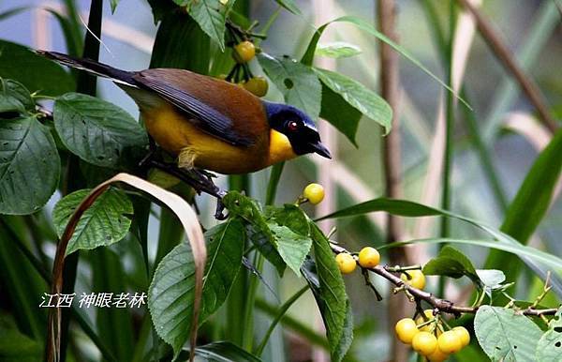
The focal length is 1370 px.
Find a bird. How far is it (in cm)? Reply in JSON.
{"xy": [211, 117], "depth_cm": 95.5}
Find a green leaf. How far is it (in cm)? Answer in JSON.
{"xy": [377, 35], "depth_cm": 91.9}
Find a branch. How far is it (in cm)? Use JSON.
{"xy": [431, 297], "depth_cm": 82.7}
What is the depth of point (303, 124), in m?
0.99
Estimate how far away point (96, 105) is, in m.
0.88
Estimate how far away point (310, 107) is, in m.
0.93
